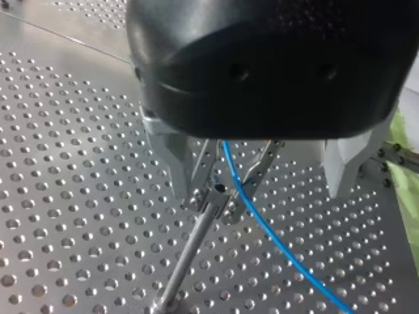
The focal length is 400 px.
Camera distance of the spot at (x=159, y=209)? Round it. 0.34m
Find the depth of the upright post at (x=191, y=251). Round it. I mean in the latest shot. 0.23m
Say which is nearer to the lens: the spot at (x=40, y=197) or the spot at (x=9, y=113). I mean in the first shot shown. the spot at (x=40, y=197)
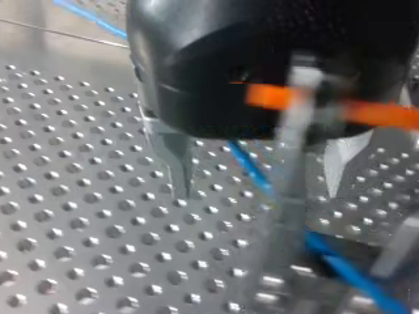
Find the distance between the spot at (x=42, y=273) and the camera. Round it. 0.20m
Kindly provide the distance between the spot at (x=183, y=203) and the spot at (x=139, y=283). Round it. 0.06m
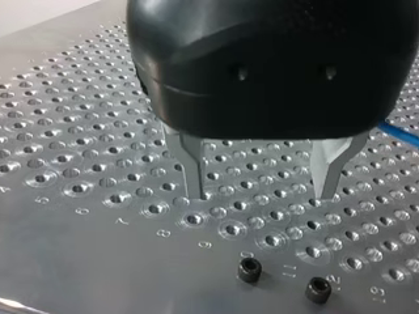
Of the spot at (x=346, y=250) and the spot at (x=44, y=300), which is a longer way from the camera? the spot at (x=346, y=250)
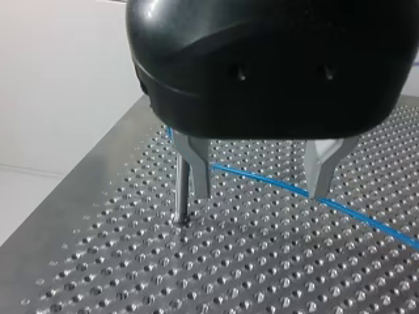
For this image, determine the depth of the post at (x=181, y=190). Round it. 0.36m
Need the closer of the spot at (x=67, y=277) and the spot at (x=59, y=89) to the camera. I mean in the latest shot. the spot at (x=67, y=277)
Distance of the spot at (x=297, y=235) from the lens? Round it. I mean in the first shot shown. 0.36m
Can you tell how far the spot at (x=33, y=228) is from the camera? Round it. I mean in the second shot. 0.22m
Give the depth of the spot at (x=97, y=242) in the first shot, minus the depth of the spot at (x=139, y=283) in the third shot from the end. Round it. 0.09m
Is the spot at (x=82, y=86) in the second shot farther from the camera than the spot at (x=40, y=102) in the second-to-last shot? yes
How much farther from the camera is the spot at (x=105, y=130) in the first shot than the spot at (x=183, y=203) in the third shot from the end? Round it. 0.14m
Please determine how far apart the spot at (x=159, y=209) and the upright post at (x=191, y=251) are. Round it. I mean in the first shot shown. 0.11m
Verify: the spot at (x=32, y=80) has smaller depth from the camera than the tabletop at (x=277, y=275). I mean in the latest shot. no
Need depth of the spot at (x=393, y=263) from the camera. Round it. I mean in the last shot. 0.34m
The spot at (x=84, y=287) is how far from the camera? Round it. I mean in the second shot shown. 0.20m
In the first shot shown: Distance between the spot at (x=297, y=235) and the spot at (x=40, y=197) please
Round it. 0.22m
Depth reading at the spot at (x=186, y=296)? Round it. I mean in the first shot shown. 0.29m
